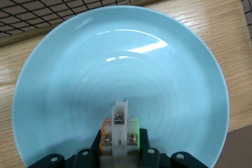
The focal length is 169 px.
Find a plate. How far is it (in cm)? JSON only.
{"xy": [123, 60], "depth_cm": 16.3}
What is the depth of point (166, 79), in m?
0.166
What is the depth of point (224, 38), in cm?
17.9
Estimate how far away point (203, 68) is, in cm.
16.2
